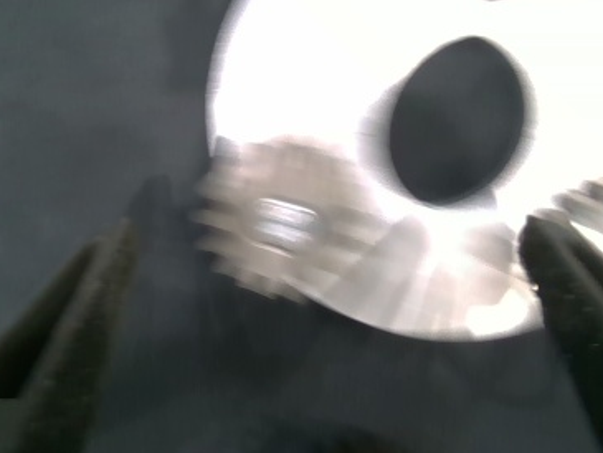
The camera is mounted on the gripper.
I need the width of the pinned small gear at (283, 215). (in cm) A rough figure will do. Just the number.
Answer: 5
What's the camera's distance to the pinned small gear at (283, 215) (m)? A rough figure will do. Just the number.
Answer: 0.16
